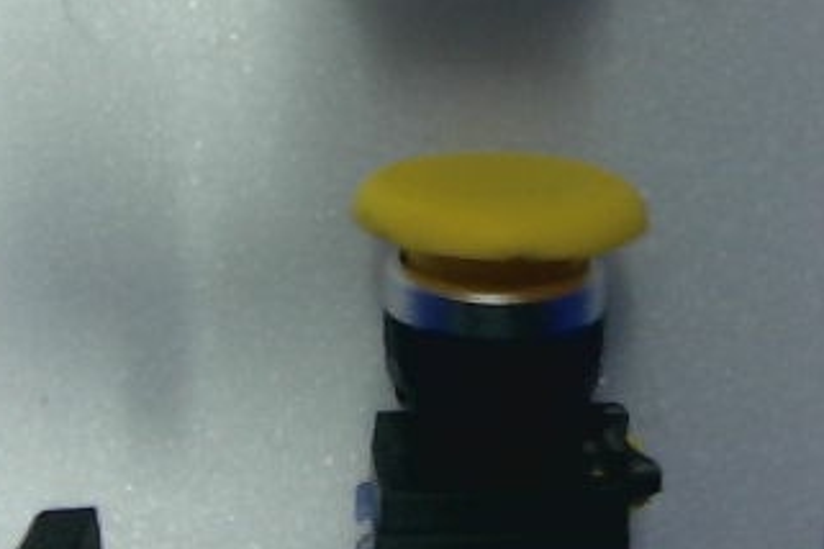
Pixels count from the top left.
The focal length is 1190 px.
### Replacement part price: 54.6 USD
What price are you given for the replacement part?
The replacement part is priced at 54.6 USD.

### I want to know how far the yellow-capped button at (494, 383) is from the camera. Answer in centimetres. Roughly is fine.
15cm

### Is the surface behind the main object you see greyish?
Yes, the surface behind it is greyish.

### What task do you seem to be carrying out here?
Possibly reaching for a push button

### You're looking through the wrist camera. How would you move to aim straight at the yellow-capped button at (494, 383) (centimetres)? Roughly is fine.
right 0cm and up 2cm

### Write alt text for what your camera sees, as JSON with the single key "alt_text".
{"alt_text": "A mushroom-shaped yellow push button on a black base, against a pale grey speckled surface."}

